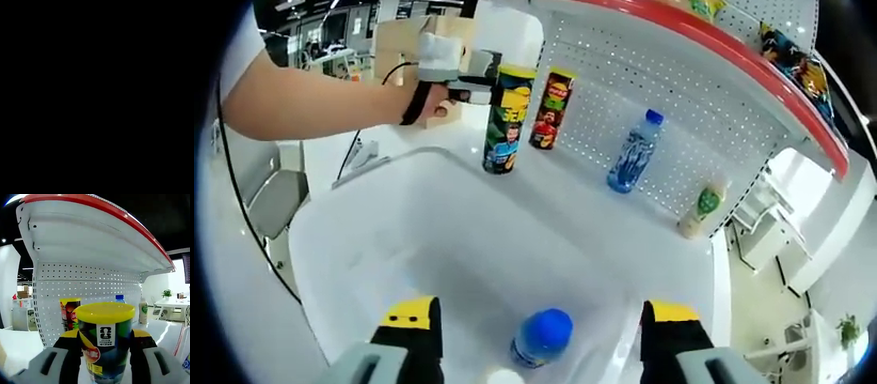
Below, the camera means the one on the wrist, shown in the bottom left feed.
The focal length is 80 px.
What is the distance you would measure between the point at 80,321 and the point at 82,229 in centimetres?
16.1

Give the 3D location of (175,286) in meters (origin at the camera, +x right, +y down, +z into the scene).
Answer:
(4.011, -0.176, 2.721)

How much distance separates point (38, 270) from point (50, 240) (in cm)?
17.9

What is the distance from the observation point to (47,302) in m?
0.299

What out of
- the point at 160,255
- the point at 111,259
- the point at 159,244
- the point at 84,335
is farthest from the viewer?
the point at 111,259

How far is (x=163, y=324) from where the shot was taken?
0.355 metres

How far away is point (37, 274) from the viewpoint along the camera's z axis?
28.1 cm

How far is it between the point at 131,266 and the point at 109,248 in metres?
0.243

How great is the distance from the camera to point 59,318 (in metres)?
0.316

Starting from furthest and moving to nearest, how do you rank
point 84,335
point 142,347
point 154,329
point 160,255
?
point 154,329 > point 160,255 > point 84,335 > point 142,347

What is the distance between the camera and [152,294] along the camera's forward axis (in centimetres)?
391.7

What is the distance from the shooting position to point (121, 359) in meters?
0.066

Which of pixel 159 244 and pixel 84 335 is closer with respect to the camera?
pixel 84 335

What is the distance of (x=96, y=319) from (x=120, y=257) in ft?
0.895

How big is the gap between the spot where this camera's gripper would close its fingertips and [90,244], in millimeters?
188

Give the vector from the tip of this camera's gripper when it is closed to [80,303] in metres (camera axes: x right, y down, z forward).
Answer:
(-0.059, -0.009, 0.133)

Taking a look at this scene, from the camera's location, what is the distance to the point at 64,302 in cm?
22.6

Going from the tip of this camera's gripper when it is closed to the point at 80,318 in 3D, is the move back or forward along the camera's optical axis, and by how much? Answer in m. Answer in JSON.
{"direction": "back", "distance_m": 0.047}

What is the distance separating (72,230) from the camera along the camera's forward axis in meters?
0.137

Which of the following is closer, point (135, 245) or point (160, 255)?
point (135, 245)

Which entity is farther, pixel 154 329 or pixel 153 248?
pixel 154 329

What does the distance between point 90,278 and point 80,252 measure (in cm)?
16.1

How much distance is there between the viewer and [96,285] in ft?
1.336

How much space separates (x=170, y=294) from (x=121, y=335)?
9.782 ft

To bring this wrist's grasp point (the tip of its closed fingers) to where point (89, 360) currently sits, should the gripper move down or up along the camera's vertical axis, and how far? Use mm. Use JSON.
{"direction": "down", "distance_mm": 32}

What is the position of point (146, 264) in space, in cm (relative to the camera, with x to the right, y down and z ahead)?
(25.2, -12.4, 33.9)

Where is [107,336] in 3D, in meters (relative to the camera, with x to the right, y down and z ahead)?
(0.010, 0.040, 0.063)
